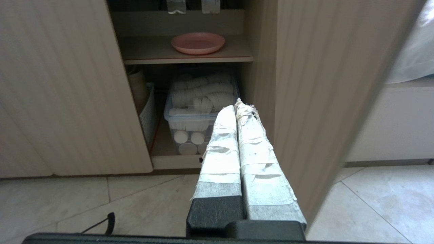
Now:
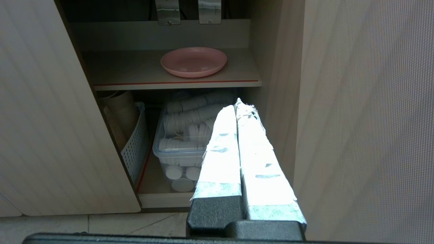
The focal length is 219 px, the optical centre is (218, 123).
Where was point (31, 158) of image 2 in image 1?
[68, 118]
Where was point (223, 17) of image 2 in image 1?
[221, 8]
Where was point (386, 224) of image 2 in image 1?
[320, 116]
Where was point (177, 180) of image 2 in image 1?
[183, 144]
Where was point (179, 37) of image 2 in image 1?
[185, 25]
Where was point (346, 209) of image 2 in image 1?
[303, 121]
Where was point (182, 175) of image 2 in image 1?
[188, 140]
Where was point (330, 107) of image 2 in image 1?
[292, 56]
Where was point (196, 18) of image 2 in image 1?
[199, 8]
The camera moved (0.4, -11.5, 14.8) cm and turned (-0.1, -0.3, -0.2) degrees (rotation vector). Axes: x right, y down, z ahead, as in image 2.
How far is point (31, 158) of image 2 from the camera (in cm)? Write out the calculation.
Same point in image 1: (68, 118)
Lens distortion: small
Corrected for the turn = (68, 118) rotated by (0.1, 0.3, 0.2) degrees = (70, 117)
Parallax in y = 117 - 158 = -41 px
Pixels from centre = 117 - 123 = -6 px
Depth = (focal length × move down - pixels from centre × move ahead) / parallax = (219 × (-11.5) - (-6) × 14.8) / (-41) = (-2518.5 - (-88.8)) / (-41) = -2429.7 / (-41) = 59.3 cm
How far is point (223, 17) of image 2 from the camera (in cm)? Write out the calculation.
Same point in image 1: (221, 8)
Lens distortion: small
Corrected for the turn = (221, 8) rotated by (0.1, 0.3, 0.2) degrees = (223, 8)
Parallax in y = 8 - 17 = -9 px, too small to triangulate
Depth ≈ 76.6 cm
